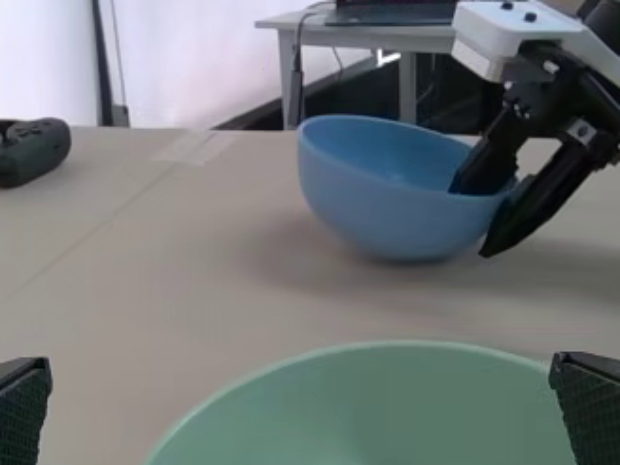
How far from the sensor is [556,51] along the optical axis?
1.239 ft

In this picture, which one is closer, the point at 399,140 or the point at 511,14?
the point at 511,14

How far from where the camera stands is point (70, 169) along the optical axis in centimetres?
69.4

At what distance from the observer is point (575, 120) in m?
0.393

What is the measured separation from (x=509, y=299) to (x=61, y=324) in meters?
0.248

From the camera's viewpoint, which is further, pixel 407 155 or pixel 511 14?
pixel 407 155

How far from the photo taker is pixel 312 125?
19.87 inches

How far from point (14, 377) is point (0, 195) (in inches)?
23.52

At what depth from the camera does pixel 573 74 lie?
0.380 metres

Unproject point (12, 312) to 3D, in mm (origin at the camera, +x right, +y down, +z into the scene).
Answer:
(-178, 48, 426)

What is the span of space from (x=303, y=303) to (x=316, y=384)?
17.5 cm

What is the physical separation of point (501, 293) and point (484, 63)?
0.122 meters

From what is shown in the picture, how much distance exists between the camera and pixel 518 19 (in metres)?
0.383

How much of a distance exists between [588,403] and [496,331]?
294mm

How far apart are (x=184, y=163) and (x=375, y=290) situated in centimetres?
31.0

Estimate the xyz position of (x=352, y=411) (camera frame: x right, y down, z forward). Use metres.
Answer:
(0.014, 0.061, 0.250)

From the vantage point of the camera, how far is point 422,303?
1.358 feet

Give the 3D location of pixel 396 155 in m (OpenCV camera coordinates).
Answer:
(0.058, -0.052, 0.531)

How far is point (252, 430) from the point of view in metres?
0.238

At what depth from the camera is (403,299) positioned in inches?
16.52
